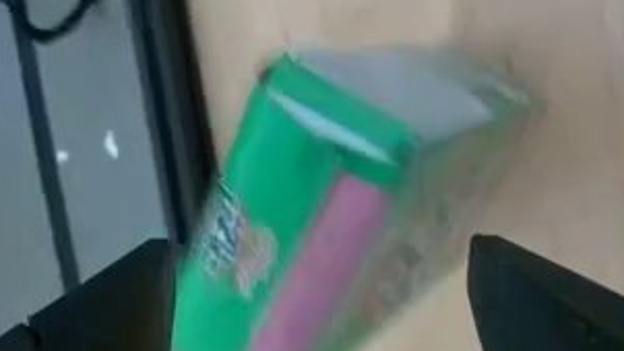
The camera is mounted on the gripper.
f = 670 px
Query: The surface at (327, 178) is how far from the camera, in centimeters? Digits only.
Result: 11.7
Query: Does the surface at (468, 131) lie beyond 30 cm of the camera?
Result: No.
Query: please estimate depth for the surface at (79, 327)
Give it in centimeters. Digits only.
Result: 7.2
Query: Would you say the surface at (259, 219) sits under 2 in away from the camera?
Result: No.
